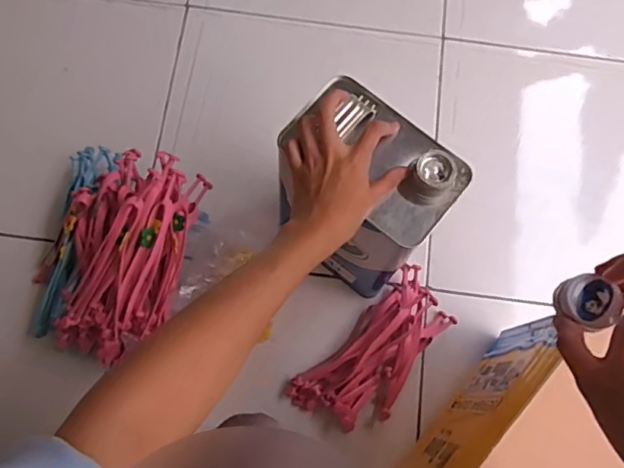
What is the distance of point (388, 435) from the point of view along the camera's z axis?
62.1cm

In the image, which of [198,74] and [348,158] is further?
[198,74]

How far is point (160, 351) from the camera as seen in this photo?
0.30m

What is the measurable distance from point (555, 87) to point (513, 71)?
6.8 cm

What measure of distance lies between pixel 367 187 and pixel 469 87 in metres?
0.43

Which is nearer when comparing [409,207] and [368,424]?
[409,207]

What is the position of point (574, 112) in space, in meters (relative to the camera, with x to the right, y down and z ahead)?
(0.404, -0.186, 0.815)

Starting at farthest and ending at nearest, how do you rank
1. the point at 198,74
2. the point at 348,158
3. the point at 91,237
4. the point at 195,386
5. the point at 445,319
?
the point at 198,74, the point at 445,319, the point at 91,237, the point at 348,158, the point at 195,386

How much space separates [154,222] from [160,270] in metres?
0.06

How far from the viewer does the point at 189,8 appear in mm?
792

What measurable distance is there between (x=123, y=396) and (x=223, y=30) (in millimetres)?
650

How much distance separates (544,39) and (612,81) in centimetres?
12.1

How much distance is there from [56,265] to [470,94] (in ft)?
2.06

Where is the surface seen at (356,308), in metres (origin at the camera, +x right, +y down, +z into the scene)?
(0.059, 0.100, 0.681)

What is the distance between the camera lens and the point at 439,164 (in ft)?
1.57

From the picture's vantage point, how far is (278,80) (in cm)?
78.8

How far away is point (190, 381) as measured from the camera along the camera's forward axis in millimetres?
310

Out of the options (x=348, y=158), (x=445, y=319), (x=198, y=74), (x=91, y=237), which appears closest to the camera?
(x=348, y=158)

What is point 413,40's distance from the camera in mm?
807

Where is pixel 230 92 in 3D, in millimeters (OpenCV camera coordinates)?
(-121, -209, 777)

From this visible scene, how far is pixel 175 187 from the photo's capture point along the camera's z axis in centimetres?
57.3

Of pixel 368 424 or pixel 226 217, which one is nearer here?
pixel 368 424

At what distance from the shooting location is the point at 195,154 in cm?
73.8
